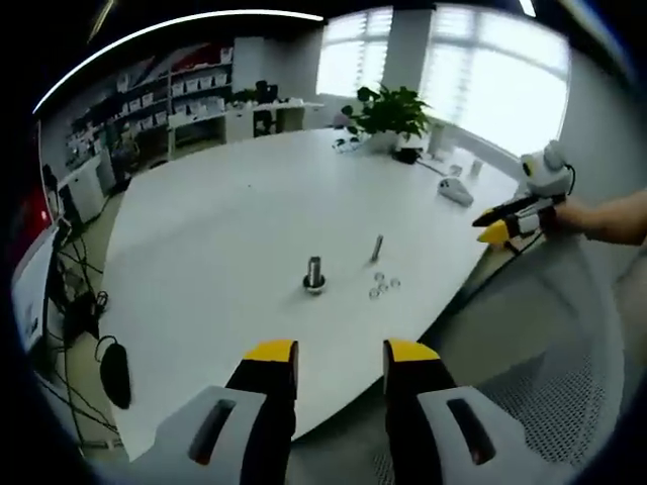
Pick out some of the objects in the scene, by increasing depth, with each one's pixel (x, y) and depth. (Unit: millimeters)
1. white computer mouse: [453, 189]; 664 mm
2. green potted plant: [391, 117]; 832 mm
3. white cabinet: [239, 124]; 2416 mm
4. white cabinet: [313, 116]; 3268 mm

